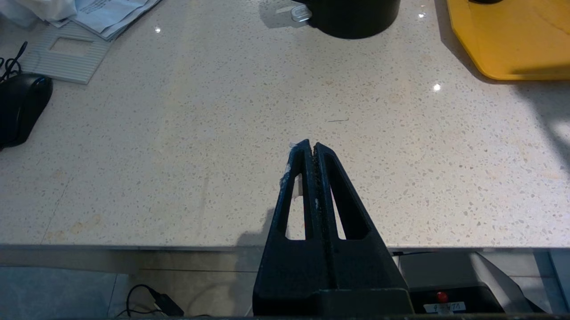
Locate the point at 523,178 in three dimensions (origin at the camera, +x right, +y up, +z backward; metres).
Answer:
(0.255, -0.017, -0.300)

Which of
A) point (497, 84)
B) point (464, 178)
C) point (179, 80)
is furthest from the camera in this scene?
point (179, 80)

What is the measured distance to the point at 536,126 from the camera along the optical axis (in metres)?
0.323

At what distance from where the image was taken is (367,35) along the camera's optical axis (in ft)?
1.313

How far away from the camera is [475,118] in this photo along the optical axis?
0.336m

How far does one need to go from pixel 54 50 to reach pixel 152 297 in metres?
1.020

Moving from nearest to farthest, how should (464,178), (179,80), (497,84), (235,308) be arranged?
(464,178) → (497,84) → (179,80) → (235,308)

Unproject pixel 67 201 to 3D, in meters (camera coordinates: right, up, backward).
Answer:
(-0.268, -0.047, -0.350)

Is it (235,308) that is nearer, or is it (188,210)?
(188,210)

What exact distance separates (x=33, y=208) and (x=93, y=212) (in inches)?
3.29

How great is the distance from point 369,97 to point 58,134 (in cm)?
42.6

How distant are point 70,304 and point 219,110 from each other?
1.317m

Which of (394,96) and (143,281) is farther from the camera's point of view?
(143,281)

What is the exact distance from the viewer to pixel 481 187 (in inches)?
11.85

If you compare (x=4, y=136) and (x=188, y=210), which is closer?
(x=188, y=210)

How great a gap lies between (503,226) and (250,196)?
0.263 metres

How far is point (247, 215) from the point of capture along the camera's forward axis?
12.44 inches

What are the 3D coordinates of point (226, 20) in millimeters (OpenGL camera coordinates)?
(-92, 227, -451)

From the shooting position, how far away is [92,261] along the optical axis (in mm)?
953

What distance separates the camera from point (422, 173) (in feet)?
1.032

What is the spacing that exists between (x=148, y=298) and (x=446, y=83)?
1.279 meters

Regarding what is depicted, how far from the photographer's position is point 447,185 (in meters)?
0.306

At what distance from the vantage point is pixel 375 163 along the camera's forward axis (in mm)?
325
